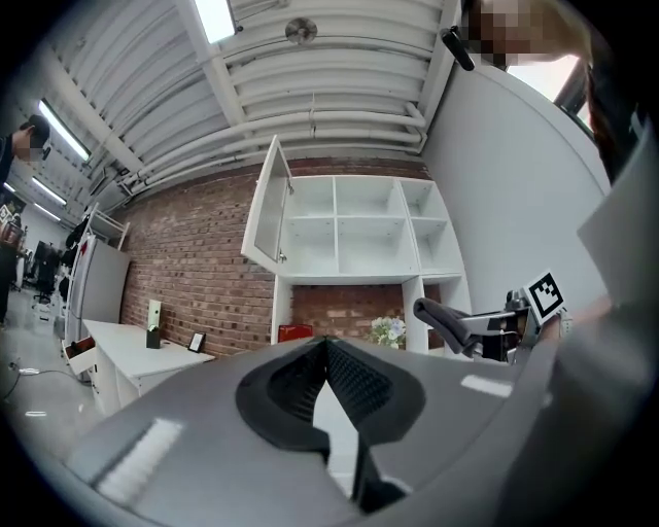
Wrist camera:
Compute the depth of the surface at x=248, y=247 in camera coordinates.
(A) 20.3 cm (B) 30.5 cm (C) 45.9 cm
C
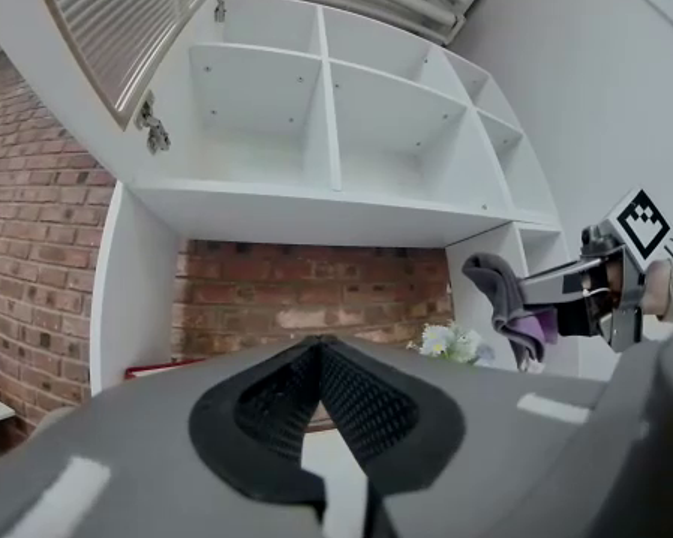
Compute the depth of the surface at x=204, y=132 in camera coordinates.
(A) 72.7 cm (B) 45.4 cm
B
